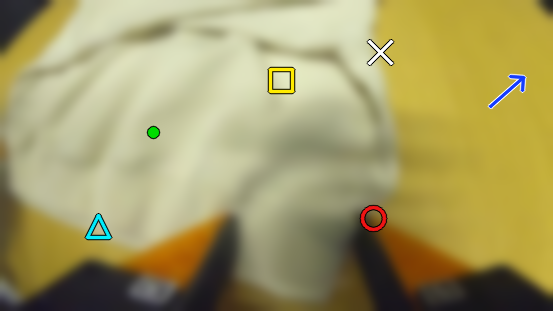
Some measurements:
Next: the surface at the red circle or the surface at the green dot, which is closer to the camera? The surface at the red circle.
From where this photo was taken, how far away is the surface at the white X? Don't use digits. Two hundred eleven millimetres.
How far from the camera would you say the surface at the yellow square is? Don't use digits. One hundred ninety-three millimetres.
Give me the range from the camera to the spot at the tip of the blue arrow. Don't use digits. One hundred seventy-nine millimetres.
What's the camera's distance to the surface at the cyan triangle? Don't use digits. One hundred sixty millimetres.
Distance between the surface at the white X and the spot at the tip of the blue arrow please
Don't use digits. One hundred seventy millimetres.
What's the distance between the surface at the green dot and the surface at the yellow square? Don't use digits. One hundred five millimetres.
